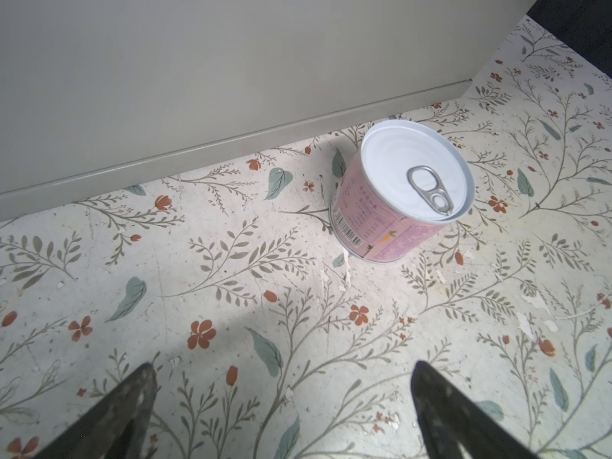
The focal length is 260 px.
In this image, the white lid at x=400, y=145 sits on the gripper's right.
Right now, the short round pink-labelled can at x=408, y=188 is 5in from the gripper tips.
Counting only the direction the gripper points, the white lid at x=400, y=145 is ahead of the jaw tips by 4in.
